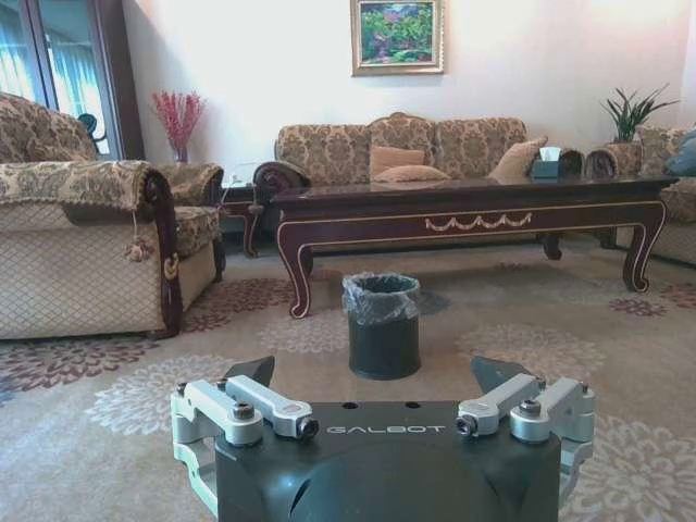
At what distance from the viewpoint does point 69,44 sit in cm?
311.2

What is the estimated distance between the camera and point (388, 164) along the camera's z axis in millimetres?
3405

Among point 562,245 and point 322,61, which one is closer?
point 562,245

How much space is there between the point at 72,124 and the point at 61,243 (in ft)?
3.202

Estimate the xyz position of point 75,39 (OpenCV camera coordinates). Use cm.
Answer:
(-200.5, -166.1, 310.6)

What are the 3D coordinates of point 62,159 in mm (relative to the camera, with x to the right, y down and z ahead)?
(-1260, -471, 1863)

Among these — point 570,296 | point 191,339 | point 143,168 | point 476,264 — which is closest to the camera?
point 143,168

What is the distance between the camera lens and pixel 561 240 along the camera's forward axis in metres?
3.058

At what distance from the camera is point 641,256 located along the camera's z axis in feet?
6.206

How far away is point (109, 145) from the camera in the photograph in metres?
3.250

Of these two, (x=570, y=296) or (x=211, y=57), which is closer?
(x=570, y=296)

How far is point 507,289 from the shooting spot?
2.075 meters

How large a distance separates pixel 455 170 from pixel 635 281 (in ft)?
6.103

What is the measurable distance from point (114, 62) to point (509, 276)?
3.203 metres

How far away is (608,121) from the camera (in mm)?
3893

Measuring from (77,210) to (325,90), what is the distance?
8.970 feet

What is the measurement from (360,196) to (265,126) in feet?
7.649

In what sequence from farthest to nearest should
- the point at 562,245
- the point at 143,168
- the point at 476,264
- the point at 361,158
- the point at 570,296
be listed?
the point at 361,158 → the point at 562,245 → the point at 476,264 → the point at 570,296 → the point at 143,168

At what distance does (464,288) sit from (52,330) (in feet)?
5.807

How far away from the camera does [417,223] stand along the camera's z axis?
178.0 cm

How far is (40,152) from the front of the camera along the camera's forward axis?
5.831ft

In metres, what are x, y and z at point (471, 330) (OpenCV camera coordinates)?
(0.456, 0.238, 1.609)
